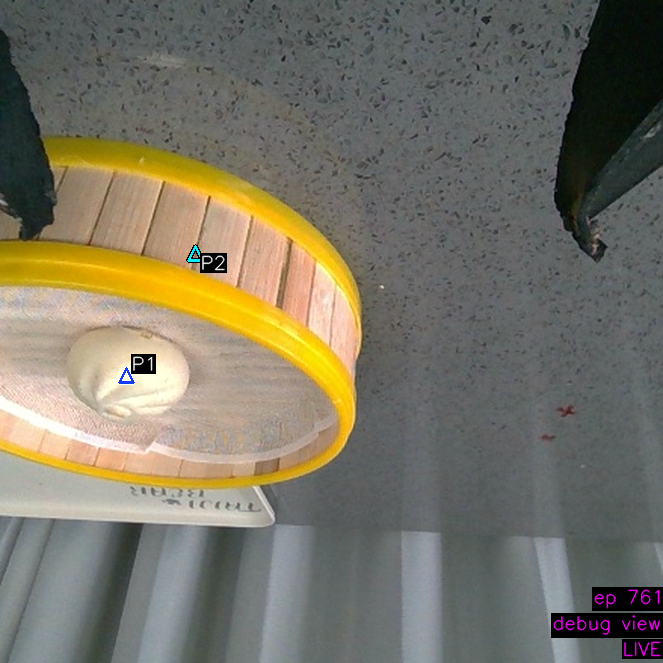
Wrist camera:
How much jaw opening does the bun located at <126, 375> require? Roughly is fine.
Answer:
approximately 58mm
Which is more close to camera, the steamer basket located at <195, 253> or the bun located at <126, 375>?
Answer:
the steamer basket
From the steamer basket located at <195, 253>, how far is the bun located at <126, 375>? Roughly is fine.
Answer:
approximately 96mm
